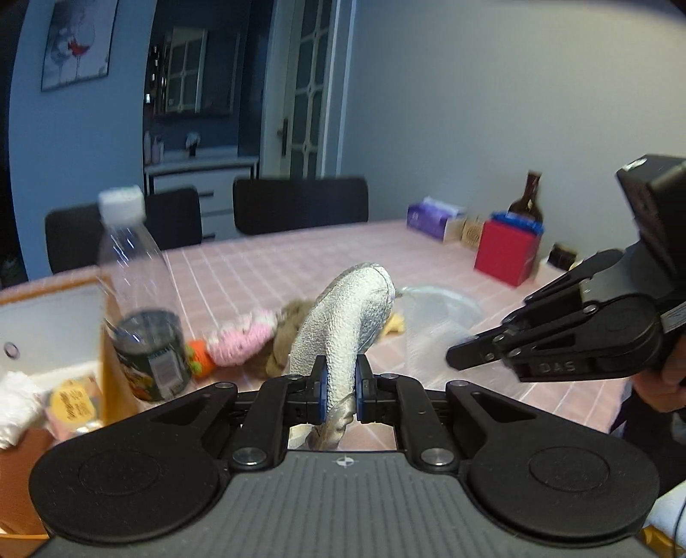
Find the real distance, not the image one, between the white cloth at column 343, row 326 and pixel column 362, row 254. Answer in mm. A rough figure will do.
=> 559
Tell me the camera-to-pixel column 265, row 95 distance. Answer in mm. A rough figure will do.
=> 1714
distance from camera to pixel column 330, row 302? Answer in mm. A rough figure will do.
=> 160
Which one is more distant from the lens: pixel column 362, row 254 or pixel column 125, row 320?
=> pixel column 362, row 254
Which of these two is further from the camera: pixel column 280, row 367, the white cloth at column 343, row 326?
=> pixel column 280, row 367
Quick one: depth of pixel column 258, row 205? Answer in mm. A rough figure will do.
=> 807
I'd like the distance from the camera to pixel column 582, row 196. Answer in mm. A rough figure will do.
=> 579
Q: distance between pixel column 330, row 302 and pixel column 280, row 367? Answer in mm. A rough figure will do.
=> 186
